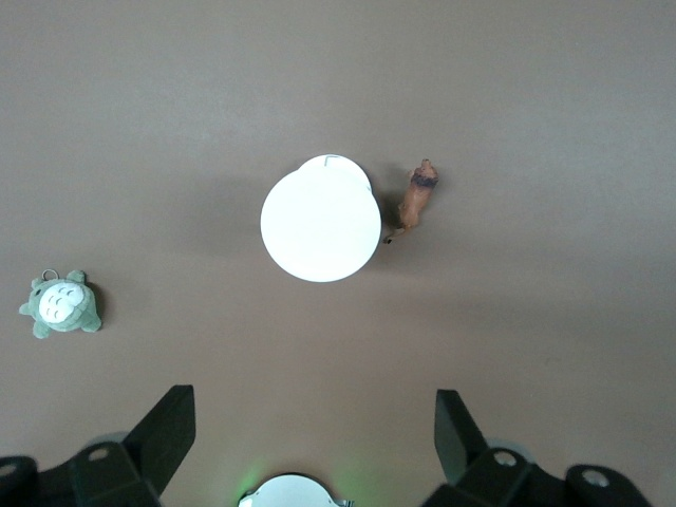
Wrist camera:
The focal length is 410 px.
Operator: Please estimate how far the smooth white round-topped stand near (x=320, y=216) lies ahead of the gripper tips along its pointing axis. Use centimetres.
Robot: Roughly 23.2 centimetres.
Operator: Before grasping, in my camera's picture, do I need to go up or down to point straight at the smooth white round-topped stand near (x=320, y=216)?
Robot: The answer is up.
